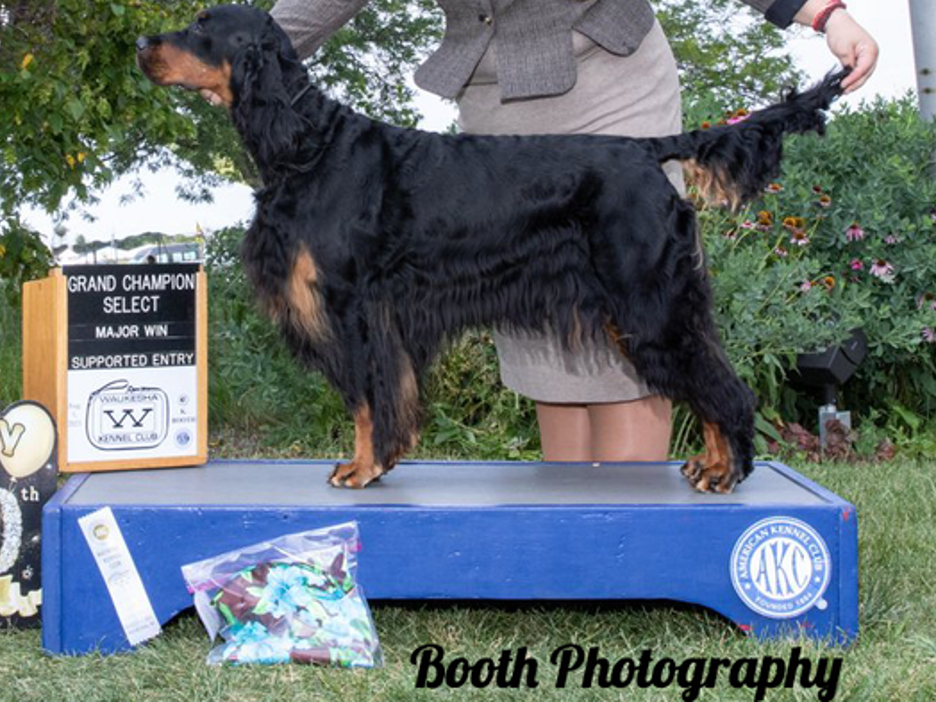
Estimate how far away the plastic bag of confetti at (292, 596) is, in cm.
256.1
